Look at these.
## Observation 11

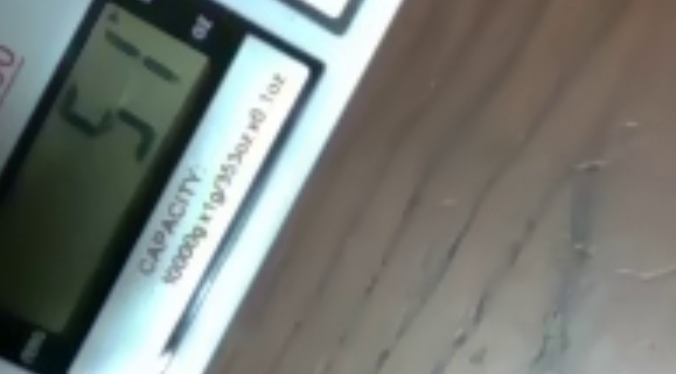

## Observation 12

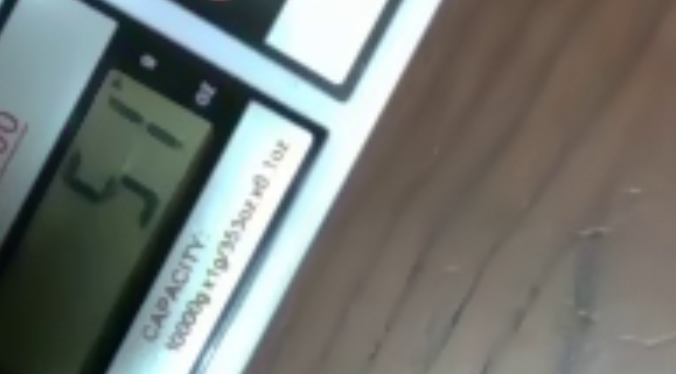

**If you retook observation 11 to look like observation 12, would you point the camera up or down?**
Up

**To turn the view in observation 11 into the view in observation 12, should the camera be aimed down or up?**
Up

